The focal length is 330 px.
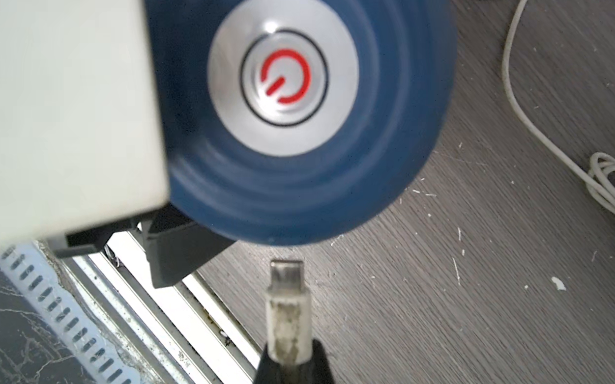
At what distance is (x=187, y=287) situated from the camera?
10.92 inches

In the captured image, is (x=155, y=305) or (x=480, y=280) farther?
(x=155, y=305)

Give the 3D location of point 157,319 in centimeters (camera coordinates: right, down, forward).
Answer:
(-12.7, 10.0, 28.3)

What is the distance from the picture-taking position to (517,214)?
24.3 cm

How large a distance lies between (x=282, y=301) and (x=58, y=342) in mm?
315

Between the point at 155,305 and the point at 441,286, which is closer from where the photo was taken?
the point at 441,286

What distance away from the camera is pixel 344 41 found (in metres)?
0.067

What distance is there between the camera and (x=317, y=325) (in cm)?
27.1

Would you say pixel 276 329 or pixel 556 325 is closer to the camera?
pixel 276 329

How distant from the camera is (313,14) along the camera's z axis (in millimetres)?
66

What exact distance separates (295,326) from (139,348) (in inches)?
10.55

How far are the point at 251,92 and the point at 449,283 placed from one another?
9.29 inches

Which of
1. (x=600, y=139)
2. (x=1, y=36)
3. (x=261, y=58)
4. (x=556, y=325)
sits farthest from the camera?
(x=556, y=325)

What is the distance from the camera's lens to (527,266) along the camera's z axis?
249 mm

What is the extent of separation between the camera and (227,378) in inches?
11.24

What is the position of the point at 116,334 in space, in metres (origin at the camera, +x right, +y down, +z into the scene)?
(-0.164, 0.113, 0.287)

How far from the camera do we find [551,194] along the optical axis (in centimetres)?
23.9

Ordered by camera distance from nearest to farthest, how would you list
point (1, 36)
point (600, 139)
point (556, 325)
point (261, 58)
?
point (1, 36) → point (261, 58) → point (600, 139) → point (556, 325)

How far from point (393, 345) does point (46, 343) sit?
0.297 m

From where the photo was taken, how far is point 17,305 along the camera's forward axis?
0.288 m

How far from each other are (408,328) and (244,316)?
0.426ft

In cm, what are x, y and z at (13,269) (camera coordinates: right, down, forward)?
(-25.4, 6.2, 28.2)

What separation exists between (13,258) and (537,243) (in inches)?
16.51
